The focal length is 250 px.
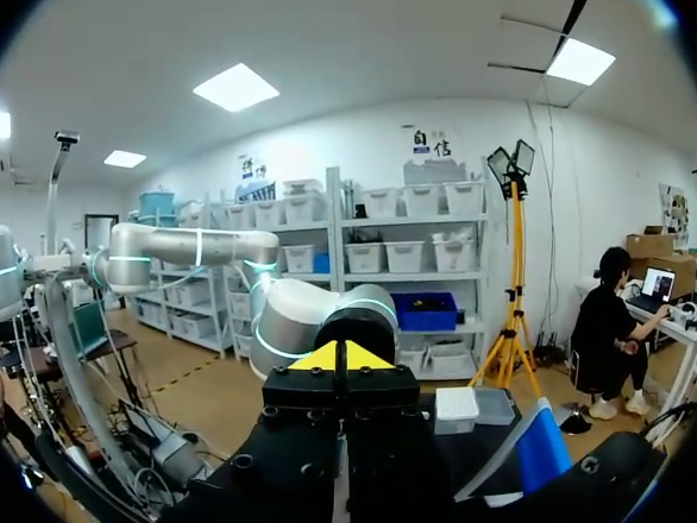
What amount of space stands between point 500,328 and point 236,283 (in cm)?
288.5

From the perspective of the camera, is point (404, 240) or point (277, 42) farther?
point (404, 240)

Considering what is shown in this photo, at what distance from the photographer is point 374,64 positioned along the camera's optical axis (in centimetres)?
157.5

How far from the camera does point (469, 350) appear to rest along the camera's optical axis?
2.12m

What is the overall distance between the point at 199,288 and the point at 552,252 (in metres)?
3.94

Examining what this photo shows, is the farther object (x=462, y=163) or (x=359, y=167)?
(x=359, y=167)

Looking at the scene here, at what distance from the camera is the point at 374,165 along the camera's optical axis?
2.31 m

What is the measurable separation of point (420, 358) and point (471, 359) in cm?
50.0

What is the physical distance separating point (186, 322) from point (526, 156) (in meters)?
3.81

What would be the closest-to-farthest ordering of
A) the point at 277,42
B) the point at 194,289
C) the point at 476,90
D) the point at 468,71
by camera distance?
1. the point at 277,42
2. the point at 468,71
3. the point at 476,90
4. the point at 194,289

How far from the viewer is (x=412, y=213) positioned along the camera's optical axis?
1.80 metres

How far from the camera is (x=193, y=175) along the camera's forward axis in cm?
304.3

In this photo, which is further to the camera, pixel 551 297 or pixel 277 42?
pixel 551 297

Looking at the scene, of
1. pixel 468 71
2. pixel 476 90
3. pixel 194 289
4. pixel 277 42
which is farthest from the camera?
pixel 194 289

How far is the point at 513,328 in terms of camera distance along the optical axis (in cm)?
148.9

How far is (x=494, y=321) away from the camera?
2.07 m

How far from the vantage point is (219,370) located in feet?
6.92

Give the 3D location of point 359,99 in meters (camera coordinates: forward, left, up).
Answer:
(2.163, -0.123, 1.640)

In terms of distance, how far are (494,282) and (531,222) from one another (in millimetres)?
687

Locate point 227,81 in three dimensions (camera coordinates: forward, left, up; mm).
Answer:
(1510, 1000, 1492)

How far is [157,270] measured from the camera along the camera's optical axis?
2.72 meters

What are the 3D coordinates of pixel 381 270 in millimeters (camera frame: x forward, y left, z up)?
(1958, -256, -70)

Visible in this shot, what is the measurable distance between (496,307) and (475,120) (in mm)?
1831
